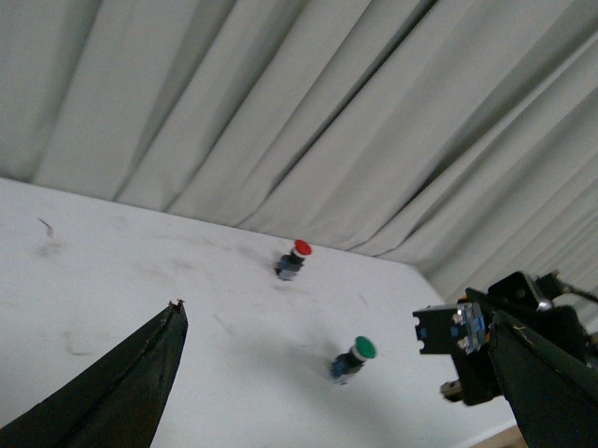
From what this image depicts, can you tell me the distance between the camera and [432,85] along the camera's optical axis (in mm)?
649

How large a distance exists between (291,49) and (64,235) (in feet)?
1.26

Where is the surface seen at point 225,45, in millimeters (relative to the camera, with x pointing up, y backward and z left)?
(228, -460, 92)

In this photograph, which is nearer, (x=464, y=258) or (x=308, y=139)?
(x=308, y=139)

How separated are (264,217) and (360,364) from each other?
1.077 feet

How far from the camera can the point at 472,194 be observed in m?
0.89

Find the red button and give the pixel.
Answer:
[303,247]

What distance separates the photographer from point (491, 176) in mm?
865

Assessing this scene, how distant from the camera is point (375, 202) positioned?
0.82 metres

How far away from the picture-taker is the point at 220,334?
0.51 m

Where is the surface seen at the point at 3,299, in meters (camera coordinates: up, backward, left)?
(-0.072, -0.377, 0.303)

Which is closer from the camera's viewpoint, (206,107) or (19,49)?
(19,49)

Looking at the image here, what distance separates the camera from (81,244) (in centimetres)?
48.8

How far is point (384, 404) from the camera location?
0.58 metres

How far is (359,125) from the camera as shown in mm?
632

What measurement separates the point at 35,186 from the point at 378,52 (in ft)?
1.73

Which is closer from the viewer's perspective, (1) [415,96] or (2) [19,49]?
(2) [19,49]

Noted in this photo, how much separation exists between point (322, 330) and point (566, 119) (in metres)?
0.77
